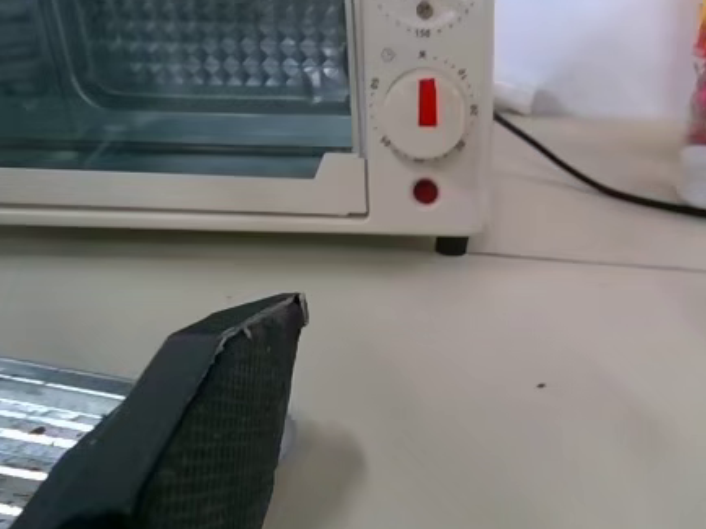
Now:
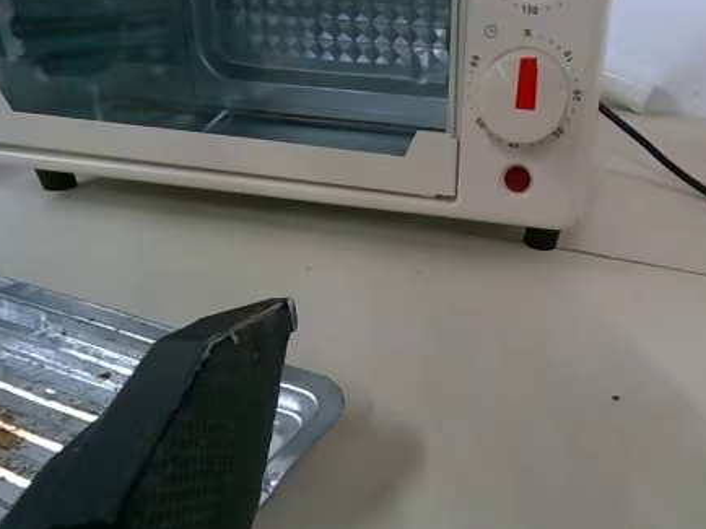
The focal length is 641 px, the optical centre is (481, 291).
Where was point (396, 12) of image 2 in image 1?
[282, 33]
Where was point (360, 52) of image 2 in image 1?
[249, 76]
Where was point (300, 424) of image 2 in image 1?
hidden
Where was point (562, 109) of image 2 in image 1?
[461, 124]
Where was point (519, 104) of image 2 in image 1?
[422, 122]
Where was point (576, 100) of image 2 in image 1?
[474, 114]
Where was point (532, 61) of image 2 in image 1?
[430, 81]
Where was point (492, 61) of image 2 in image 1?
[391, 83]
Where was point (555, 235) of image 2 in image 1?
[464, 241]
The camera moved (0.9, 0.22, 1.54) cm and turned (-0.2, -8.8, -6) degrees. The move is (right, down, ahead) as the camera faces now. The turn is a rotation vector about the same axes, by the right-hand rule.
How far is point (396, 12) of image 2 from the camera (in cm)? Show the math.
In image 1: (282, 33)
Lens distortion: small
Without the rotation = (282, 33) rotated by (0.2, 8.8, 6) degrees = (412, 25)
Parallax in x = 412 - 396 = 16 px
Pixels from centre = 412 - 481 = -69 px
Depth = (focal length · move right - pixels from centre · move ahead) / parallax = (641 · 0.9 - (-69) · 1.54) / 16 = (576.9 - (-106.26)) / 16 = 683.16 / 16 = 42.7 cm
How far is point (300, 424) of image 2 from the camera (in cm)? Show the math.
In image 1: hidden, so can't triangulate
Depth ≈ 17.9 cm
